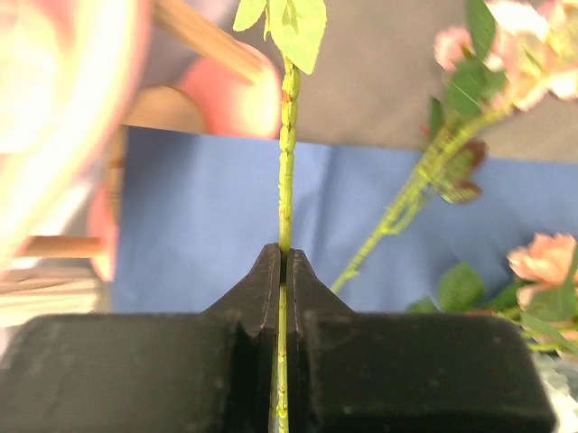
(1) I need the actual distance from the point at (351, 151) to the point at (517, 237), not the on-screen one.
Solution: 151 millimetres.
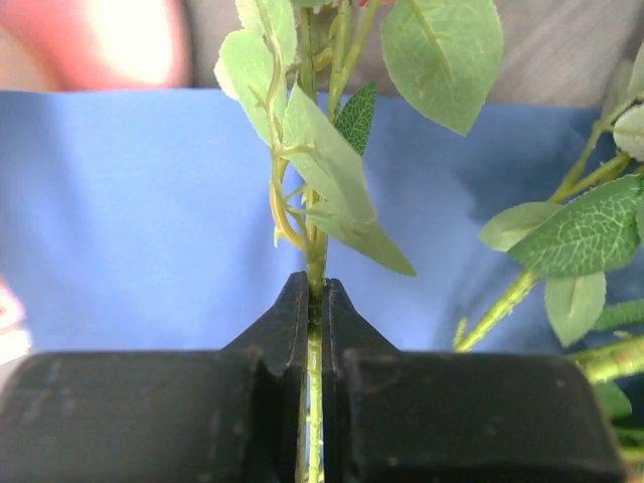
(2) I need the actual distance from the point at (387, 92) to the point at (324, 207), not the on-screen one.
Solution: 95 millimetres.
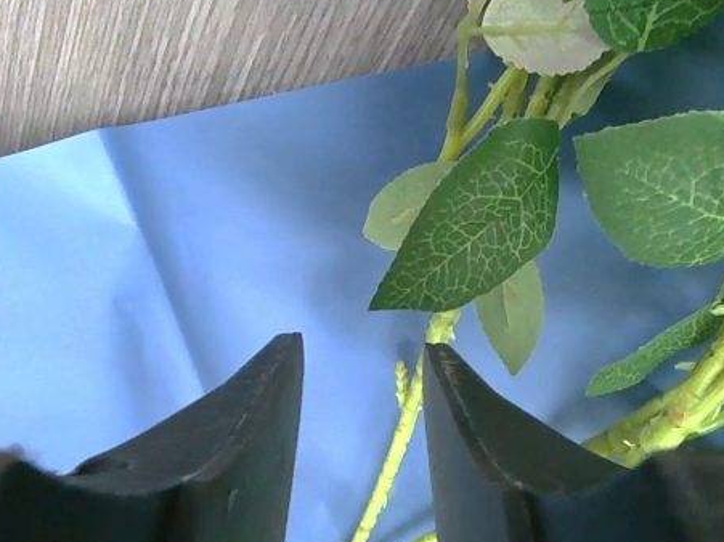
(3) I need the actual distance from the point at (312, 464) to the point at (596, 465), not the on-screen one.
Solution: 151 millimetres.
